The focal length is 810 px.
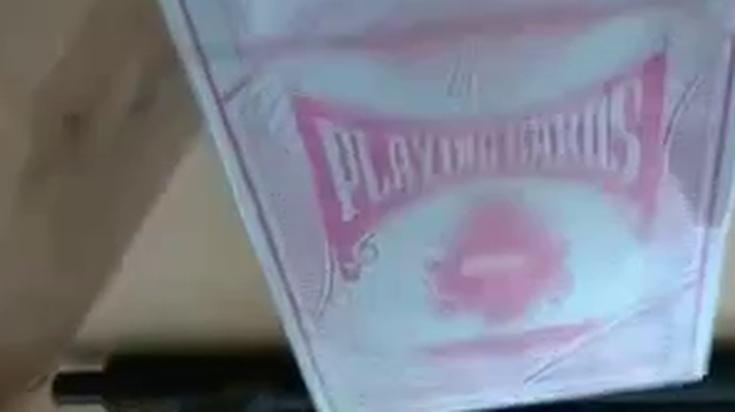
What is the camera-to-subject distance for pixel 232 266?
142 mm

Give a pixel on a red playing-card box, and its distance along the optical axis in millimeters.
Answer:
(473,110), 102 millimeters

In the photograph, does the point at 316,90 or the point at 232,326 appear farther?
the point at 232,326

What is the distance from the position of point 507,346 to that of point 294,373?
4.7cm

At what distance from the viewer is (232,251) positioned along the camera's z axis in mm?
140

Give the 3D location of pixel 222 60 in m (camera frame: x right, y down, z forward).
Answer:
(-0.017, -0.017, 0.100)

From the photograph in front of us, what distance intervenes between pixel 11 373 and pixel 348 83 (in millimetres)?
100

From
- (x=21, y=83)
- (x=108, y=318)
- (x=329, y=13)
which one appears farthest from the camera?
(x=108, y=318)

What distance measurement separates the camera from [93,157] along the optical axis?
0.128m

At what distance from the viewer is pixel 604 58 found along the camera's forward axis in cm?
9.8

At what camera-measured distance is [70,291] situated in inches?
5.76

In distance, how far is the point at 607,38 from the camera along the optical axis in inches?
3.78

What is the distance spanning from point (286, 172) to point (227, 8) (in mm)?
23

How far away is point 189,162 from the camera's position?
128 millimetres

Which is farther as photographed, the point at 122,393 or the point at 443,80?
the point at 122,393

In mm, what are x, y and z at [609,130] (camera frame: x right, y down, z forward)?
(32, -10, 104)

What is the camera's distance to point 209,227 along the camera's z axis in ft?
0.448
